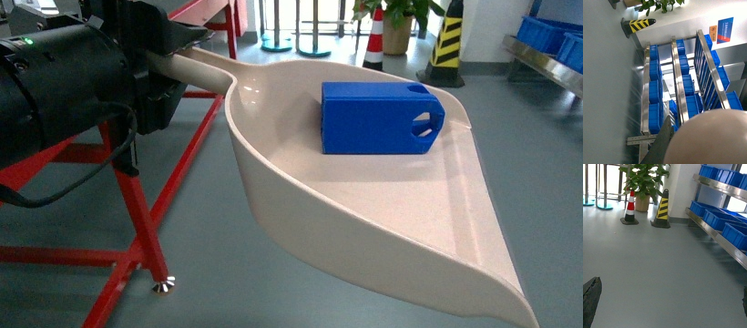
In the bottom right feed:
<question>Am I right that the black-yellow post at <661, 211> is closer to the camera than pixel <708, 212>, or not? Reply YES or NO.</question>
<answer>NO</answer>
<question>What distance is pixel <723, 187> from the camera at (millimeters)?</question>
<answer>About 2064 millimeters from the camera.</answer>
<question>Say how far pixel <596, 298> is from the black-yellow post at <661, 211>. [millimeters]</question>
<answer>approx 2878 millimeters</answer>
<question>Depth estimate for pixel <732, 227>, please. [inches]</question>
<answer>The depth is 77 inches.</answer>
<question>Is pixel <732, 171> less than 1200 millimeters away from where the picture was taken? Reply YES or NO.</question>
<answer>NO</answer>
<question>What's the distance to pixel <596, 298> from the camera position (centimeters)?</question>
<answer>Pixel <596, 298> sits about 9 centimeters away.</answer>
